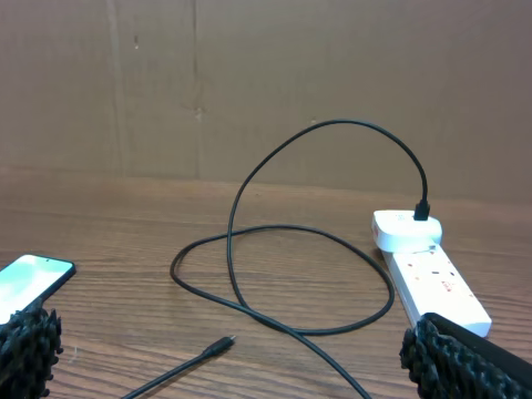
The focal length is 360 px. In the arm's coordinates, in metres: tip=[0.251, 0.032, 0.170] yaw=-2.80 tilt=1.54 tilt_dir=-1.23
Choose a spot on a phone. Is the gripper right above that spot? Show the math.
Phone: at (34, 276)
Spot straight below the gripper: below the image
Offset right in the image ≈ -0.221 m
Offset up in the image ≈ 0.236 m
Image right, in the arm's axes = (cos(yaw), sin(yaw)) = (cos(-2.80), sin(-2.80)) = (-0.942, -0.335)
Image up, in the arm's axes = (-sin(yaw), cos(yaw)) = (0.335, -0.942)
Move = offset right × image right + offset up × image up = -0.221 × (-0.942, -0.335) + 0.236 × (0.335, -0.942) = (0.287, -0.148) m
Goal = tip + move = (0.251, 0.032) + (0.287, -0.148) = (0.538, -0.116) m
Distance to move = √(0.287² + (-0.148)²) = 0.323 m
Lined up (within 0.02 m)? 0.323 ≥ 0.02, so no
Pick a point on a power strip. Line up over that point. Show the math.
Power strip: at (433, 288)
Spot straight below the gripper: below the image
Offset right in the image ≈ 0.186 m
Offset up in the image ≈ 0.199 m
Image right, in the arm's axes = (cos(yaw), sin(yaw)) = (cos(-2.80), sin(-2.80)) = (-0.942, -0.335)
Image up, in the arm's axes = (-sin(yaw), cos(yaw)) = (0.335, -0.942)
Move = offset right × image right + offset up × image up = 0.186 × (-0.942, -0.335) + 0.199 × (0.335, -0.942) = (-0.109, -0.250) m
Goal = tip + move = (0.251, 0.032) + (-0.109, -0.250) = (0.142, -0.218) m
Distance to move = √((-0.109)² + (-0.250)²) = 0.273 m
Lined up already (within 0.02 m)? 0.273 ≥ 0.02, so no
